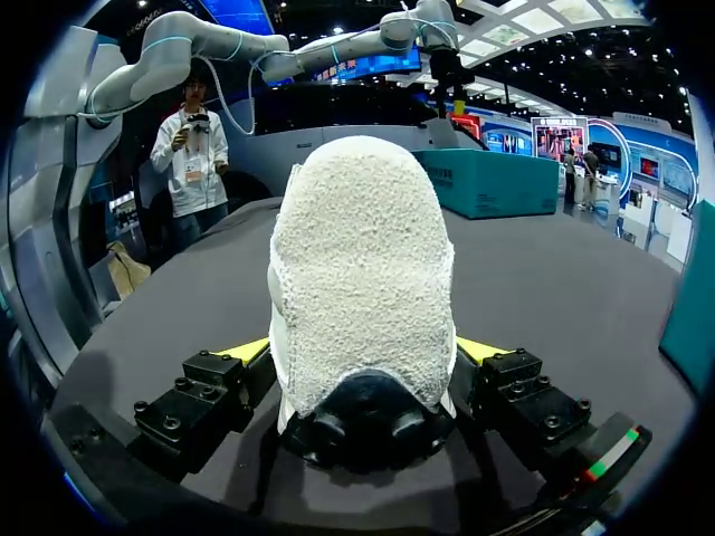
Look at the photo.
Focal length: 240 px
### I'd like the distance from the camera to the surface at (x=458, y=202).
46.7 centimeters.

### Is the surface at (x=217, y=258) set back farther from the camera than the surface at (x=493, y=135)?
No.

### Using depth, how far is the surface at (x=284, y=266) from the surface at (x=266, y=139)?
272.1 centimeters.

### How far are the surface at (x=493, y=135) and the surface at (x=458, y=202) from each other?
600.0 centimeters.

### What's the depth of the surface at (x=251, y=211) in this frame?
70.1 centimeters.

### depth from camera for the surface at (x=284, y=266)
5.3 centimeters.

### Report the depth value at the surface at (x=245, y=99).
201.6 centimeters.

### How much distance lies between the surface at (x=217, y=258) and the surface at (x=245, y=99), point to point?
268.9 centimeters.

